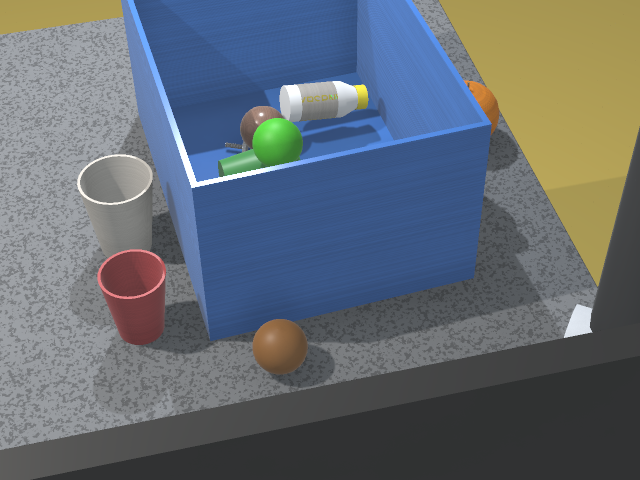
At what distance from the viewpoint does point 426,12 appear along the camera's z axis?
1.673 meters

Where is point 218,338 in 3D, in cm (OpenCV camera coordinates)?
(-10.7, 10.4, 124.9)

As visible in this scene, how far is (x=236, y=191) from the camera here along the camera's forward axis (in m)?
1.112

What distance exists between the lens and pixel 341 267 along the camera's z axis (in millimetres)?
1230

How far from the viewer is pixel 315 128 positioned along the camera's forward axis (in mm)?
1490

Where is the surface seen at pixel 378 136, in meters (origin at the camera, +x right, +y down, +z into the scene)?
(0.073, -0.130, 1.477)

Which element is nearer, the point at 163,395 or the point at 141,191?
the point at 163,395

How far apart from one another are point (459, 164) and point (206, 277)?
10.90 inches

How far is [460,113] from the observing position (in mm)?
1214

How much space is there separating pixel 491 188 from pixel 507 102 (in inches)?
59.02

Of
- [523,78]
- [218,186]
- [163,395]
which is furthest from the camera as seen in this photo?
[523,78]

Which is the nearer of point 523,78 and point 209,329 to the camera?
point 209,329

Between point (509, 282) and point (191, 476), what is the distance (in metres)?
0.786

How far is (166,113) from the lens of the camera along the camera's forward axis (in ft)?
3.839

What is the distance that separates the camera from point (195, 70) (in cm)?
149.1

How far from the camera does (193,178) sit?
1.101 meters

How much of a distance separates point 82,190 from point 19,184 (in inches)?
7.07
